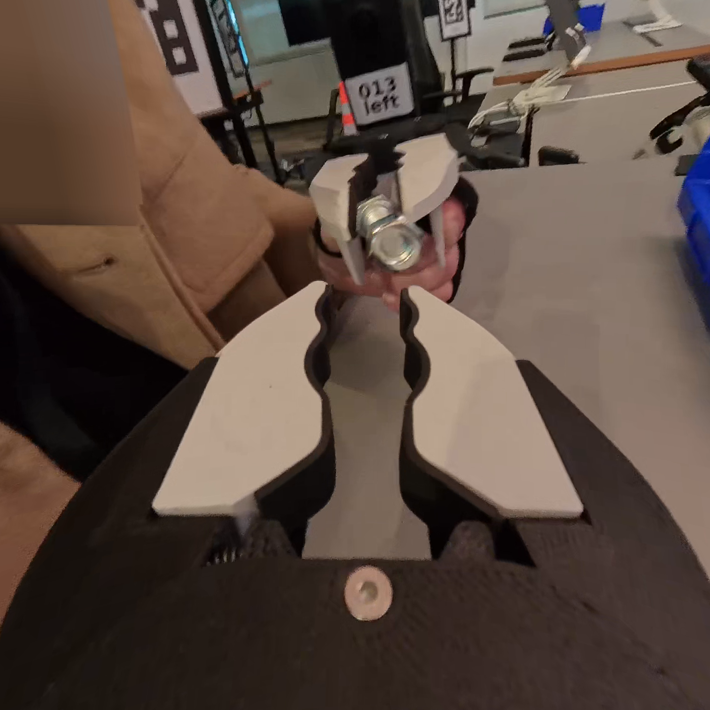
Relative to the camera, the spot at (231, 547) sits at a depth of 6.9 centimetres.
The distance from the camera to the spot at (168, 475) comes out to 7.2 centimetres.
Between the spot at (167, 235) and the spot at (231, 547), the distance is 20.2 centimetres.
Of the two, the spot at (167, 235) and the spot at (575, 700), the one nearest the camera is the spot at (575, 700).
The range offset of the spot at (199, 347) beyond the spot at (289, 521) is 15.0 centimetres.
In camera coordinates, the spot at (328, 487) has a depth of 8.2 centimetres.
